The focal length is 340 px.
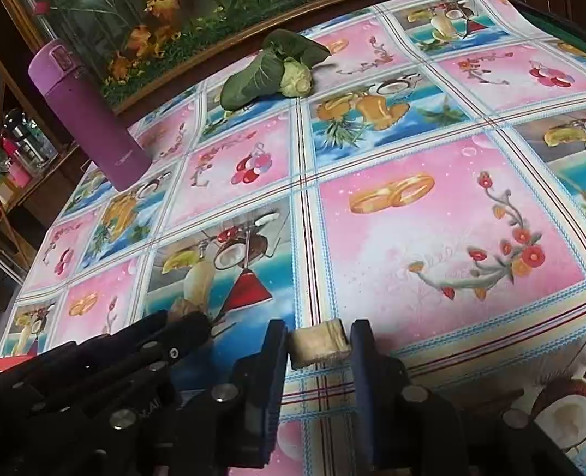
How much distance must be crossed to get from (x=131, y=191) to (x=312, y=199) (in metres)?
0.283

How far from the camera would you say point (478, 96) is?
0.229 m

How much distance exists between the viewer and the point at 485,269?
139 mm

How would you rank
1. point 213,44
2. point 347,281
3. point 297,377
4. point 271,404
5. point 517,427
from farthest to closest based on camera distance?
point 213,44
point 347,281
point 297,377
point 271,404
point 517,427

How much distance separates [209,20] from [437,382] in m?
1.345

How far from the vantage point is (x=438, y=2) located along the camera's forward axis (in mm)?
347

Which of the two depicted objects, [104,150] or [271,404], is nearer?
[271,404]

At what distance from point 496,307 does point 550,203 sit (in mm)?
73

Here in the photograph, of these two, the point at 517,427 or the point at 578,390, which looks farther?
the point at 578,390

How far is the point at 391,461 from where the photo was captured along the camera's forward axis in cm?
6.1

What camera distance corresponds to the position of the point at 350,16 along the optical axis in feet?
1.313

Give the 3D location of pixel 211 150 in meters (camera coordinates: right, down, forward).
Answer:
(-0.090, -0.097, 0.357)

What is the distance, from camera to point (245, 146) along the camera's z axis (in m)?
0.325

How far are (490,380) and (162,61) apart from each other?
4.567 ft

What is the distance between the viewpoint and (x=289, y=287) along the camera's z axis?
0.602 feet

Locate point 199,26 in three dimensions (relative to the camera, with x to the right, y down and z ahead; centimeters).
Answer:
(-36.8, -80.7, 106.6)

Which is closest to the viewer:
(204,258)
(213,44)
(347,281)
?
(347,281)

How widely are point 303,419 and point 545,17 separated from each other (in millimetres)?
529

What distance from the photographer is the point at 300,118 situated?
318mm

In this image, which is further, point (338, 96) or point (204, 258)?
point (338, 96)

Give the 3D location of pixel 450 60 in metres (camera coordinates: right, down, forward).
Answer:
(0.160, -0.187, 0.287)

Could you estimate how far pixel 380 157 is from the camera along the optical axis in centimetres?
22.3

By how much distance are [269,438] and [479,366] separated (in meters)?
0.092
